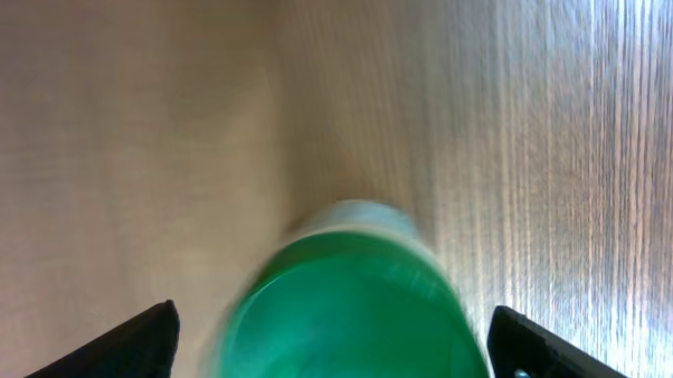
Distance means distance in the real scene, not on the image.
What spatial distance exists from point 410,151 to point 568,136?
6.5 cm

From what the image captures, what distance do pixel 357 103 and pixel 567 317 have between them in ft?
0.431

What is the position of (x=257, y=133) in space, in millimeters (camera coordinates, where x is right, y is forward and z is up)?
(-35, 162, 25)

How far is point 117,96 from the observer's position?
0.167 metres

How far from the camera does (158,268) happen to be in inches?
6.93

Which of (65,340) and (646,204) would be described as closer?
(646,204)

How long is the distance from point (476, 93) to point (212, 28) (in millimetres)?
117

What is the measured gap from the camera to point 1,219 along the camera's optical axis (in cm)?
18.1

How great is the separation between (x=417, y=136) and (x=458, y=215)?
39 mm

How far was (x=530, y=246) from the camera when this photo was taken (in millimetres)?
157

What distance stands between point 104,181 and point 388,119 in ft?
0.453

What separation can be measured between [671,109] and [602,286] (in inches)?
3.05

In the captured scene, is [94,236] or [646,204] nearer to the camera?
[646,204]

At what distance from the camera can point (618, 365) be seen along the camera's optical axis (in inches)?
6.28

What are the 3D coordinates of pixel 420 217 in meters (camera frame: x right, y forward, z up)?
(0.037, 0.160, -0.013)

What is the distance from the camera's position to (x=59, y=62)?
0.168 metres

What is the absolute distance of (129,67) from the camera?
0.165 meters

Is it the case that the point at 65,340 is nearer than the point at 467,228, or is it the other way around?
the point at 467,228

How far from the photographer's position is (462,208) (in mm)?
158

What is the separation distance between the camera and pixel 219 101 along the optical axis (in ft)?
0.532

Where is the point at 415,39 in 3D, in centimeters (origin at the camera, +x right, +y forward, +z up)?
(3.3, 15.1, 6.2)
